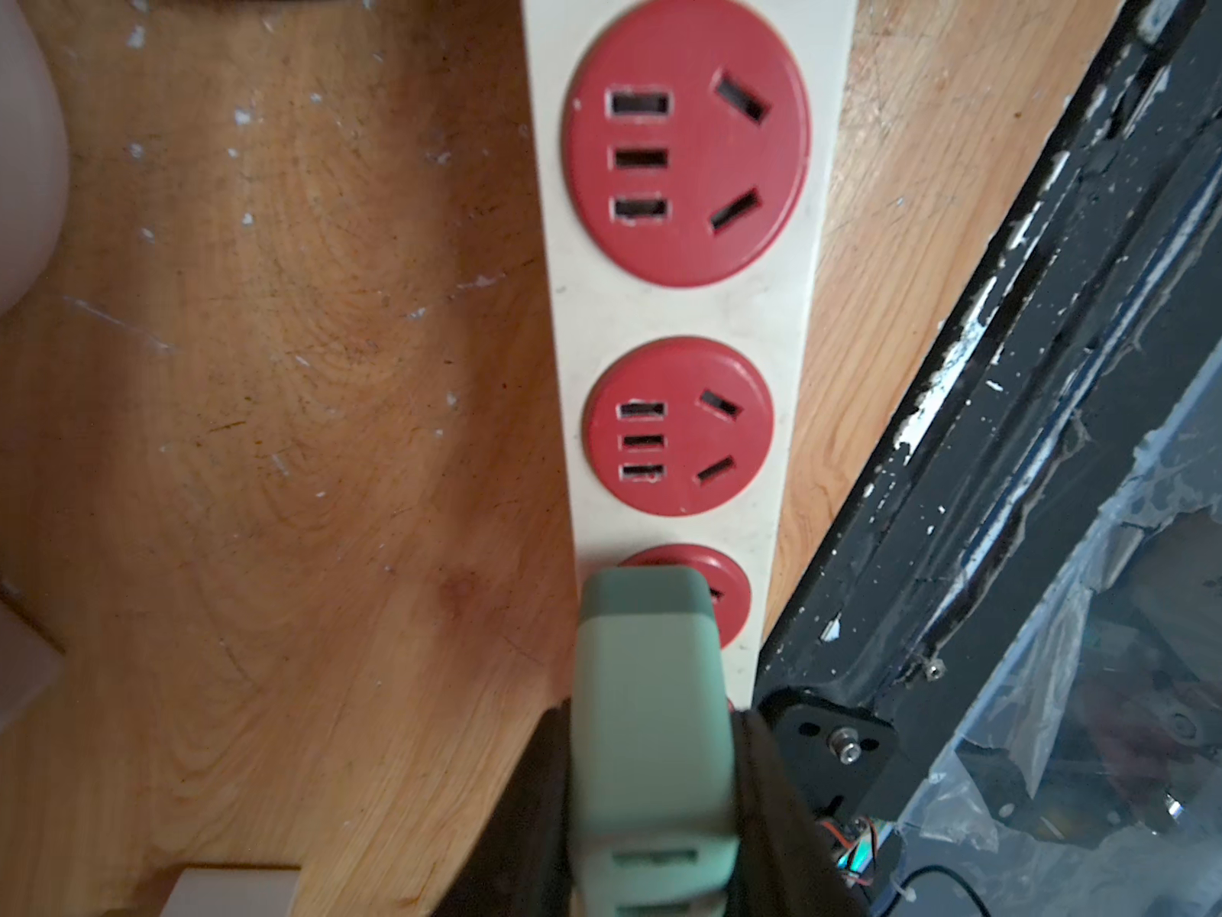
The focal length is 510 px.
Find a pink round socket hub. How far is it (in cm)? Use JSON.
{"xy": [686, 150], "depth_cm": 7.3}
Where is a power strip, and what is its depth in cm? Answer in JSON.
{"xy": [670, 192], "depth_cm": 7.5}
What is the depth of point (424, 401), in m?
0.144
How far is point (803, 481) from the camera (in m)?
0.183
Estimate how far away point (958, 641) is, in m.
0.229
